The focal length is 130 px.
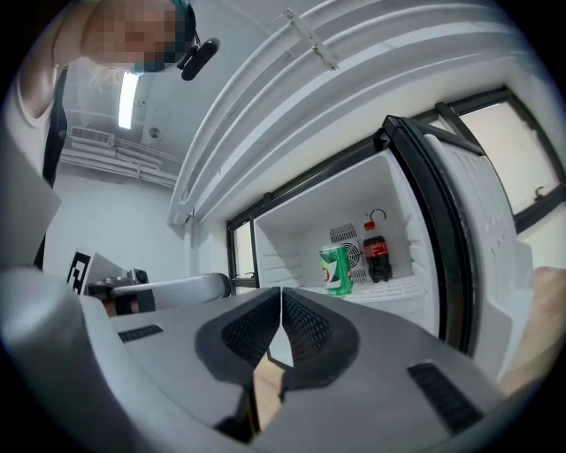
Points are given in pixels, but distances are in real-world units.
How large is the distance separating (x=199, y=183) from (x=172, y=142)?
1.639 m

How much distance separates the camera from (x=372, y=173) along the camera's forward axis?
216 mm

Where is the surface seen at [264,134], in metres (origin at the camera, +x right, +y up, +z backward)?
(-0.153, 0.704, -0.943)

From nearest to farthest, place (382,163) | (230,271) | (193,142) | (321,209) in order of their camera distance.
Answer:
(382,163) → (321,209) → (193,142) → (230,271)

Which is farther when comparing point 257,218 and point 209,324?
point 257,218

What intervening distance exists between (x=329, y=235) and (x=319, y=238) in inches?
1.52

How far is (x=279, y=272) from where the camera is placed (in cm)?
40.3

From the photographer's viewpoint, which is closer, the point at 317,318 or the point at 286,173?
the point at 317,318

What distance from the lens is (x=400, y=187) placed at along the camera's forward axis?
17.4 cm

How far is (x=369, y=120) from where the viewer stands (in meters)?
0.636

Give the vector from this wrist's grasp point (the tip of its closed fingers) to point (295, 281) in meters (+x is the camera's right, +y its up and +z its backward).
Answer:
(0.047, -0.151, -0.330)

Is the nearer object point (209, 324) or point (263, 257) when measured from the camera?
point (209, 324)

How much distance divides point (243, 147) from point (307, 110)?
59.4cm

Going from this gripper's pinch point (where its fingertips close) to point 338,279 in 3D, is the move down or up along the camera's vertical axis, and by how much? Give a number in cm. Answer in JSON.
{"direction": "down", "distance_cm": 6.7}

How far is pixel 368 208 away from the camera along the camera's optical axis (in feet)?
1.188

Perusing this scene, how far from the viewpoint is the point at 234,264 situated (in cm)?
171.1

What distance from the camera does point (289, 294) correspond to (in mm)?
92

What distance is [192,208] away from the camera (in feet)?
5.582

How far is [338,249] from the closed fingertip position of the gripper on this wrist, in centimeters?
21.4

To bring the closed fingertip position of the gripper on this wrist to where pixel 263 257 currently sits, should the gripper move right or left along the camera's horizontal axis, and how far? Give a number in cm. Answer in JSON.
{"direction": "left", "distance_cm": 5.4}

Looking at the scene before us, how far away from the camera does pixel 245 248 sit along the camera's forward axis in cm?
163.0

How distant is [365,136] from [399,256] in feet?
2.959

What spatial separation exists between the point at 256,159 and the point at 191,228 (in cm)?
173.2

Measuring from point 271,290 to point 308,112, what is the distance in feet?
3.665

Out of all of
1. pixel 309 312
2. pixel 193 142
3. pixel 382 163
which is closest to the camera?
pixel 309 312

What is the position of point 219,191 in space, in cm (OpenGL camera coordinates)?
(-81.2, 39.2, -156.8)

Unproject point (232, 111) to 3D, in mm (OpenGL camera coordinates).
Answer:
(-767, 1632, -1563)
